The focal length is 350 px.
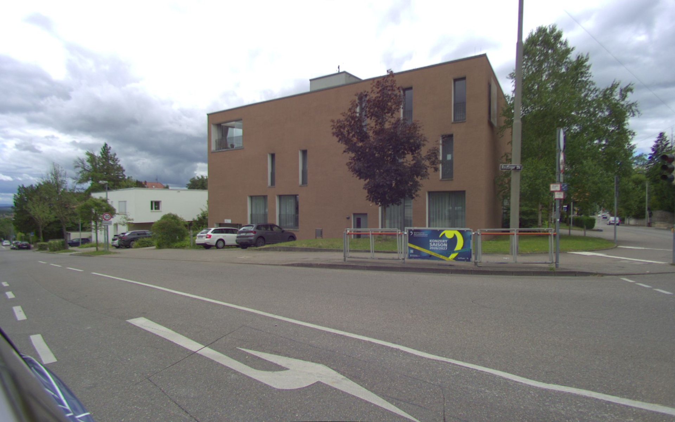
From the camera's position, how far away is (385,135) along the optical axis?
1534 centimetres

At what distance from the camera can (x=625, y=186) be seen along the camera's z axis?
18.5 metres

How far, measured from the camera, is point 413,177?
52.0 ft

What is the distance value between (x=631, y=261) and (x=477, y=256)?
505 centimetres

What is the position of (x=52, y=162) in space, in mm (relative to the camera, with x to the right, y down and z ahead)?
(-28025, -4535, 35085)

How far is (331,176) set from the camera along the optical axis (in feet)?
80.3

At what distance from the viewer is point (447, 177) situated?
20.6 metres

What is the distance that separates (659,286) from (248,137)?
2646 centimetres

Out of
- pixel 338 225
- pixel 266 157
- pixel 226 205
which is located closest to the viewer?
pixel 338 225

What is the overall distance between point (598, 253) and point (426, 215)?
9.30 m

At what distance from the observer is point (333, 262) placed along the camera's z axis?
461 inches

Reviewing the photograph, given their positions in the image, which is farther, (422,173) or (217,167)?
(217,167)

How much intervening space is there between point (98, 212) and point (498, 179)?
28.6 meters

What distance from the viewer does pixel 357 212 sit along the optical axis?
2345 cm

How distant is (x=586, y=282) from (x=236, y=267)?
10.8 m

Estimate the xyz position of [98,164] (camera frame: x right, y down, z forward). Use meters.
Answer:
(-47.53, -9.08, 71.47)

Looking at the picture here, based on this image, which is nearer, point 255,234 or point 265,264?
point 265,264

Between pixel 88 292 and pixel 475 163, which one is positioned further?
pixel 475 163

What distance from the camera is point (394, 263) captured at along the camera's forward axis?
11.0m

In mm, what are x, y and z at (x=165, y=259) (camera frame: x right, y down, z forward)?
(-9242, 2657, 19423)

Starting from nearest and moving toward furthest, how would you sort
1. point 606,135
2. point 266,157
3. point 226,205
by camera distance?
point 606,135 → point 266,157 → point 226,205

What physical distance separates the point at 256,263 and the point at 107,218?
1907cm

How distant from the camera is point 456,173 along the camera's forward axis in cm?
1996
